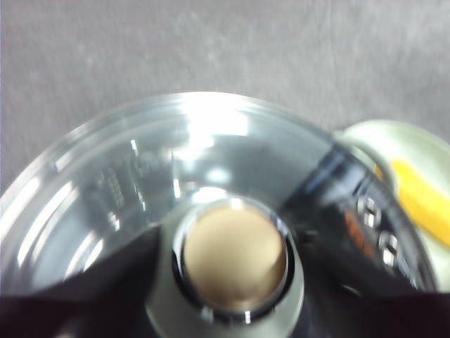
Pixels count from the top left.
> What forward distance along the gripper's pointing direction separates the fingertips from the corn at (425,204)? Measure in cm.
Roughly 18.5 centimetres.
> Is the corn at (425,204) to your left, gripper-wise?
Nope.
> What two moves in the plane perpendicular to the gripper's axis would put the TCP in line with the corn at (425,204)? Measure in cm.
20.3 centimetres right / 7.9 centimetres down.
